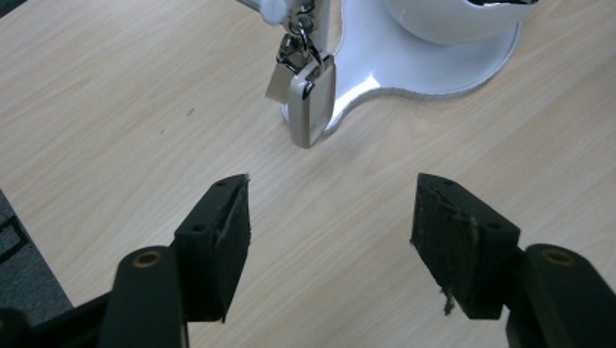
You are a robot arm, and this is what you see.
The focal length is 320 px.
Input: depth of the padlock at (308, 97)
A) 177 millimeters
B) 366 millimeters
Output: A)
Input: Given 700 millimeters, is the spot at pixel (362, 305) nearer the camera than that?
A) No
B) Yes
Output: B)
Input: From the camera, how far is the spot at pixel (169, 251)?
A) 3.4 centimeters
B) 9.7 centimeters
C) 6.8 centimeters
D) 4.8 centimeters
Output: C)
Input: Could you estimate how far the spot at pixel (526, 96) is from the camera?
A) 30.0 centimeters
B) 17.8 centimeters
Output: A)
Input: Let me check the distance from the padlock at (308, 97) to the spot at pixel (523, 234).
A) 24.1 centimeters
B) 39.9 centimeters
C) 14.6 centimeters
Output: A)
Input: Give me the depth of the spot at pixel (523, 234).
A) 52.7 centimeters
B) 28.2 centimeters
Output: B)
